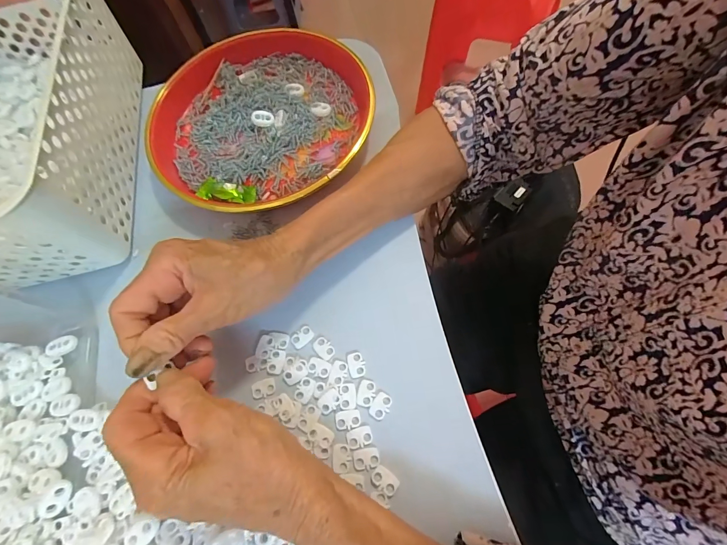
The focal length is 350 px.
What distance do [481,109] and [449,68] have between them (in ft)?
4.298

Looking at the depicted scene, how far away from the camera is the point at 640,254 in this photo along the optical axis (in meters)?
0.252

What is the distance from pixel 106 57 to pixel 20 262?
21.7cm

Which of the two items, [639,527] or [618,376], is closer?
[618,376]

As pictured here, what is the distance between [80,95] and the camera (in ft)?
0.962

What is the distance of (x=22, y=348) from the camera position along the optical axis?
28.1cm

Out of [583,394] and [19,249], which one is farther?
[583,394]

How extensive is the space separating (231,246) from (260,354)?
94 mm

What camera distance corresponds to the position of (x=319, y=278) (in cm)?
29.7

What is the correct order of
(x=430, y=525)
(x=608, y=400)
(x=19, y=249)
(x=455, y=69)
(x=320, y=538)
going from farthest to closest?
(x=455, y=69)
(x=608, y=400)
(x=19, y=249)
(x=430, y=525)
(x=320, y=538)

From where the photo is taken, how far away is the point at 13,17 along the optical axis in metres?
0.372

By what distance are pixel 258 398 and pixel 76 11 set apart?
373mm

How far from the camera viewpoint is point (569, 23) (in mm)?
231

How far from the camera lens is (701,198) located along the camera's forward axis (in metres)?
0.207

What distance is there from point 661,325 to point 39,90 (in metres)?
0.617

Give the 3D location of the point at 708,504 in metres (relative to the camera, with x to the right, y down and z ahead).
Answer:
(0.227, 0.153, 0.231)

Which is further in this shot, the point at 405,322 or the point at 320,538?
the point at 405,322

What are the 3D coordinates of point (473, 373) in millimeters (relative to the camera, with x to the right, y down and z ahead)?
(155, 143, 496)

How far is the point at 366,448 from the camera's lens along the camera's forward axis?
0.796 ft

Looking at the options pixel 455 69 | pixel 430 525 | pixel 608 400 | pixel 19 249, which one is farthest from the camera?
pixel 455 69

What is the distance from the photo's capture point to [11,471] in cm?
24.2

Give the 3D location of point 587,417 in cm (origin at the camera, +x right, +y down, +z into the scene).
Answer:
(20.2, 13.2, 31.7)

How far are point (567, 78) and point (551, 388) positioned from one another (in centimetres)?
27.8
